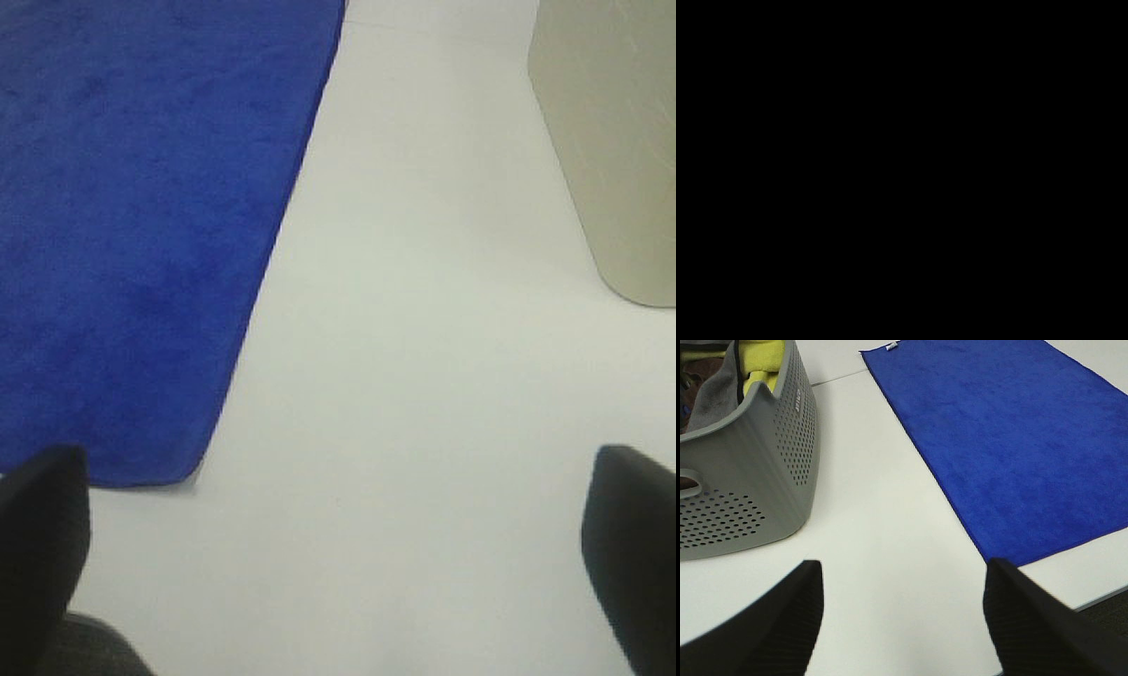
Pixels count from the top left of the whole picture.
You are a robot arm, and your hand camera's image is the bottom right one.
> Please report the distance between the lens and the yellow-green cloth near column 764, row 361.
0.430 m.
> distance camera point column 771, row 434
0.335 m.
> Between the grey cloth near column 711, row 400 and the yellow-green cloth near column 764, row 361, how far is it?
0.065 m.
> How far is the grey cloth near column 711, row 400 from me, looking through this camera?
0.429 m.
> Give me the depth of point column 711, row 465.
0.307 m.
